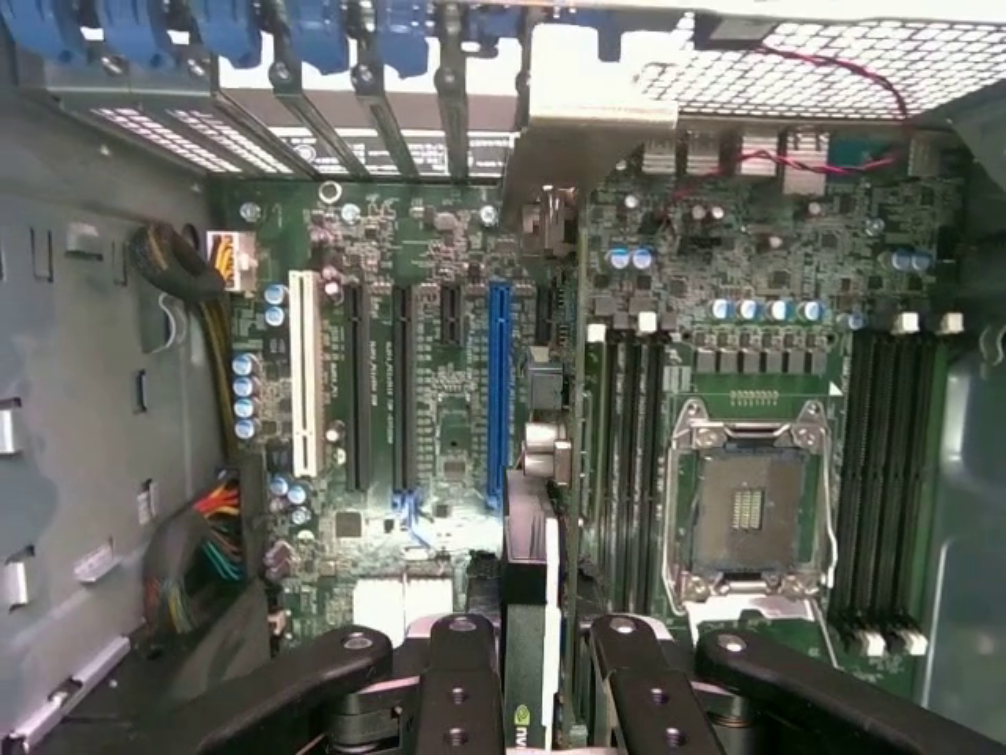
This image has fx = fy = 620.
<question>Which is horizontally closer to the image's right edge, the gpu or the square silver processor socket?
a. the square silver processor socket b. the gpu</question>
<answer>a</answer>
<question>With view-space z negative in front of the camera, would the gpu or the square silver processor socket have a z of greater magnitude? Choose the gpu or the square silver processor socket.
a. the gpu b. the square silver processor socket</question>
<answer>b</answer>
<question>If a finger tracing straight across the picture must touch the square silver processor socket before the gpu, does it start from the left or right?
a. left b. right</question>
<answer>b</answer>
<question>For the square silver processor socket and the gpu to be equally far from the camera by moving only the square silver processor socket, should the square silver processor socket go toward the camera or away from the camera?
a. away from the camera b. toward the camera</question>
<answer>b</answer>
